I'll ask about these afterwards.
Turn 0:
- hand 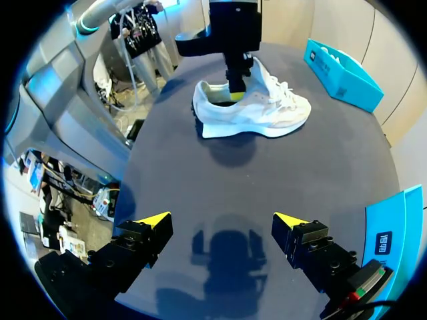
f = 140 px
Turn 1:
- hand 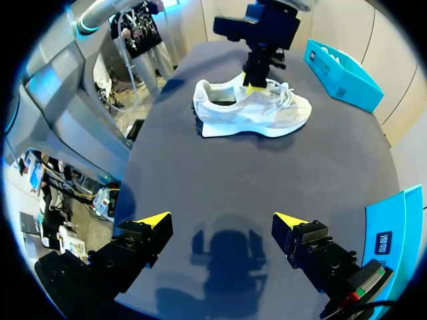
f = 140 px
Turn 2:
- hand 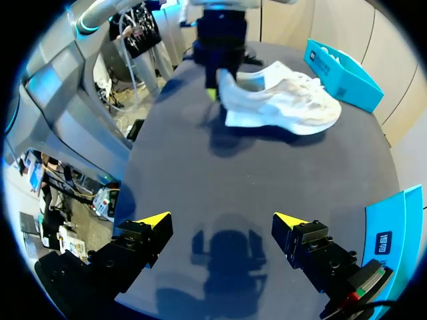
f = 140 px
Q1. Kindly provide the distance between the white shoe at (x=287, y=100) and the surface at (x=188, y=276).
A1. ~39.8 centimetres

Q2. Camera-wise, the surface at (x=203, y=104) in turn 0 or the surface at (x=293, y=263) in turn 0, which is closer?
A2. The surface at (x=293, y=263) in turn 0 is nearer the lens.

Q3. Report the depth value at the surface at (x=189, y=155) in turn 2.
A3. It's 30.9 centimetres away.

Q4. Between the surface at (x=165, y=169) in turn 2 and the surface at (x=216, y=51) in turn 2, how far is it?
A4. They're about 26.1 centimetres apart.

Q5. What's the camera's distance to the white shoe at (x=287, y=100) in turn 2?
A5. Somewhere near 23.7 centimetres.

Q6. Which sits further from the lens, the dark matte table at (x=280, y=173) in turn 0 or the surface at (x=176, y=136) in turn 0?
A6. I'd go with the surface at (x=176, y=136) in turn 0.

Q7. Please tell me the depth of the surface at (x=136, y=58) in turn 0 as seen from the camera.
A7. I'd say 90.1 centimetres.

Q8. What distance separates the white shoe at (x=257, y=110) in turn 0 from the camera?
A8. Somewhere near 25.0 centimetres.

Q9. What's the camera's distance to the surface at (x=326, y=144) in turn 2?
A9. Its depth is about 29.3 centimetres.

